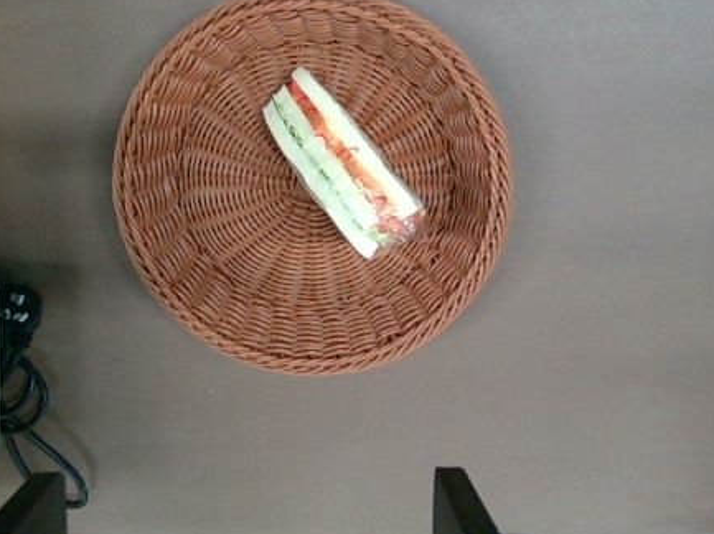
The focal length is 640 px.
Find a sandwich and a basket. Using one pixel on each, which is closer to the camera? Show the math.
Sandwich: at (342, 162), depth ≈ 42.3 cm
Basket: at (188, 249), depth ≈ 52.0 cm
Depths: 42.3 < 52.0
Closer to the camera: sandwich
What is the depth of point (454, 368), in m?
0.57
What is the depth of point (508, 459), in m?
0.59
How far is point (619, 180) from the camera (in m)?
0.52
